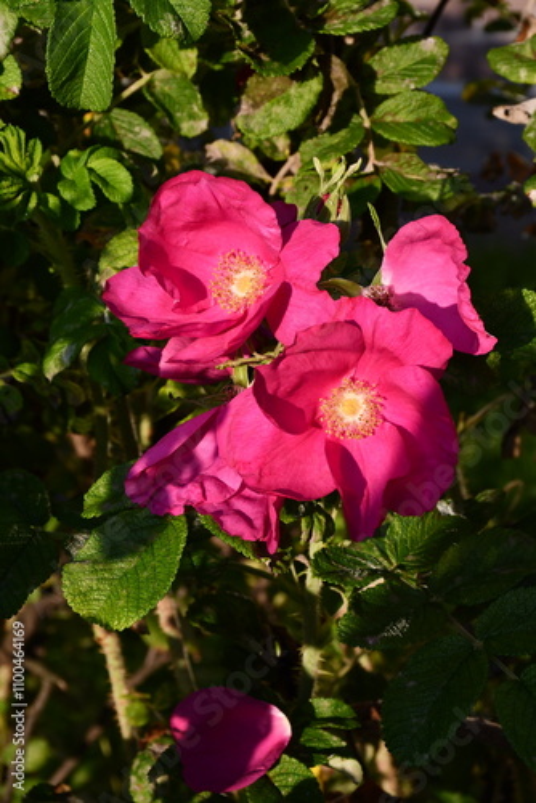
**For this image, determine the depth of the green leaf seen at x=432, y=697.**
~483 mm

**Give the depth of the thorny stem seen at x=310, y=628 relative to the camera.**
~552 mm

**From where the camera stands, is the pink rose flower seen at x=350, y=418 or the rose petal seen at x=227, y=739 closer?**
The pink rose flower

**From where this photo was taken, how far away is the small green leaflet seen at x=124, y=567?**
~485 mm

**Along the viewing direction, how far away is point x=305, y=34?**
~545 mm

